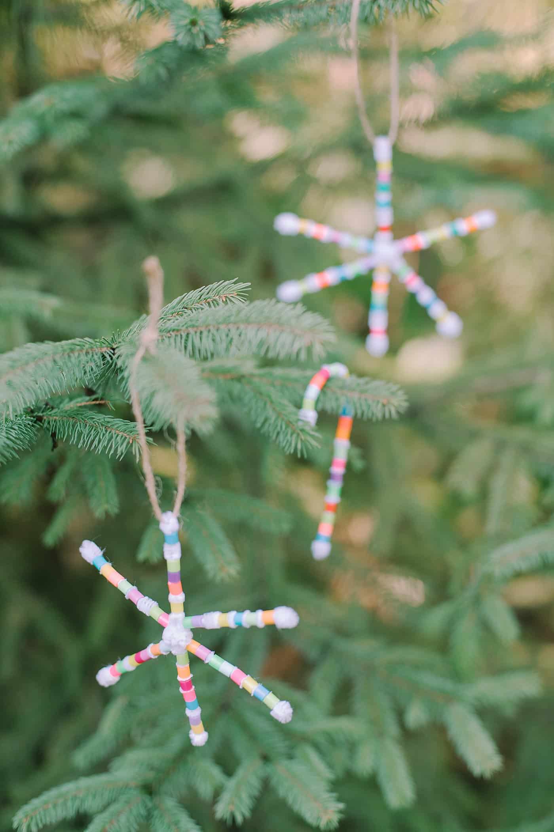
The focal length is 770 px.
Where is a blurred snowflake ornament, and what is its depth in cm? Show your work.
Pixel: (381, 257)
Edges: (274, 227), (489, 227)
Size in pixels = 489 - 274 = 215 px
Physical size ~ 12.3 cm
Distance = focal length * physical size / size in pixels = 770 * 12.3 / 215 = 44.1 cm
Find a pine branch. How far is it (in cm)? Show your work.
Pixel: (249, 332)
Edges: (161, 332), (331, 330)
Size in pixels = sqrt((331 - 161)**2 + (332 - 330)**2) = 170 px
Physical size ~ 7.2 cm
Distance = focal length * physical size / size in pixels = 770 * 7.2 / 170 = 32.6 cm
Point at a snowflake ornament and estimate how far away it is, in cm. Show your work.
Pixel: (184, 633)
Edges: (84, 540), (289, 721)
Size in pixels = sqrt((289 - 84)**2 + (721 - 540)**2) = 273 px
Physical size ~ 12.2 cm
Distance = focal length * physical size / size in pixels = 770 * 12.2 / 273 = 34.4 cm
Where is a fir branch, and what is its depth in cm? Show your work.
Pixel: (331, 394)
Edges: (204, 369), (406, 405)
Size in pixels = sqrt((406 - 204)**2 + (405 - 369)**2) = 205 px
Physical size ~ 10.1 cm
Distance = focal length * physical size / size in pixels = 770 * 10.1 / 205 = 37.9 cm
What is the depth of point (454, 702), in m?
0.465
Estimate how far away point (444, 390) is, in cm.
59.5
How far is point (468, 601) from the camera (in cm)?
50.4
